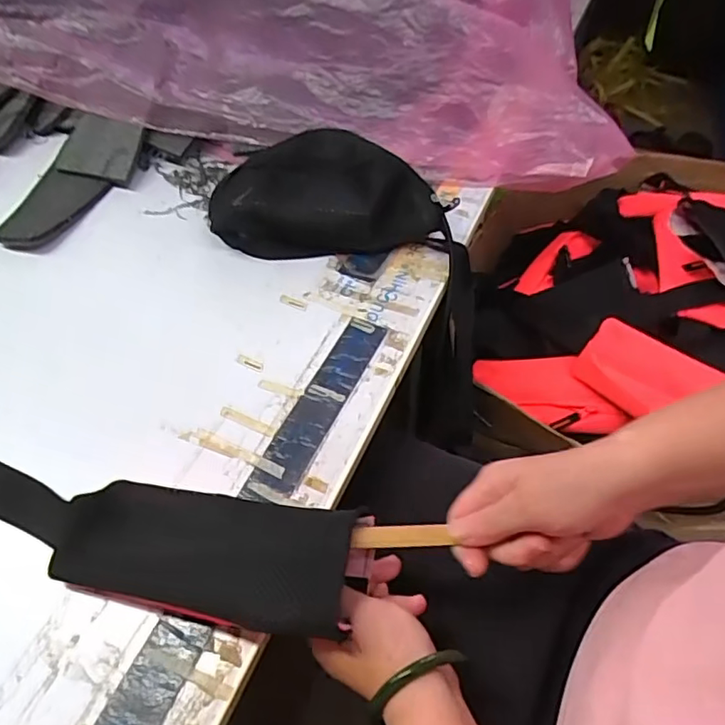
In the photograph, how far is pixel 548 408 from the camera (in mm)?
710

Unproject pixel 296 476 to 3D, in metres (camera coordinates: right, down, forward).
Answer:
(-0.054, 0.093, 0.465)

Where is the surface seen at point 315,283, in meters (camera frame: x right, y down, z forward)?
(-0.049, -0.083, 0.595)

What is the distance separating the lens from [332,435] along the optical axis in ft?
1.591

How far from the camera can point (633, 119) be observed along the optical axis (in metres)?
2.004

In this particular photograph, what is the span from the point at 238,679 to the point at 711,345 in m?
0.630

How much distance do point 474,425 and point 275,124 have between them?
45.5 centimetres

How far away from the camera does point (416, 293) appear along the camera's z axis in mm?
584

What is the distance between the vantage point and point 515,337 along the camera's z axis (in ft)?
2.473

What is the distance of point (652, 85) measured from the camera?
2047mm

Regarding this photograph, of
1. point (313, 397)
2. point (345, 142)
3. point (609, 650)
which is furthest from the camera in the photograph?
point (345, 142)

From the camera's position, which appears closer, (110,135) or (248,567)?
(248,567)

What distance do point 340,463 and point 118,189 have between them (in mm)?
469

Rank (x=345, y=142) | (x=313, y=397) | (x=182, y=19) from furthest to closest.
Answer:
(x=182, y=19) > (x=345, y=142) > (x=313, y=397)

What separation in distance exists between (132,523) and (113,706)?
11.5cm

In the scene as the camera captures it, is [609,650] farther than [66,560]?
No

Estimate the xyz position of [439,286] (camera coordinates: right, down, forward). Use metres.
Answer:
(0.079, -0.078, 0.588)

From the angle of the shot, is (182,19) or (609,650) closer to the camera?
(609,650)

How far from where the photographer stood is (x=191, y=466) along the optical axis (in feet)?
1.578

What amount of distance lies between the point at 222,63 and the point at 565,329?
552 millimetres

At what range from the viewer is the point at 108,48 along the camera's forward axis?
725mm

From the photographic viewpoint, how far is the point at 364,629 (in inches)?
13.97

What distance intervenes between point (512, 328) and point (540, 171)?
200 mm
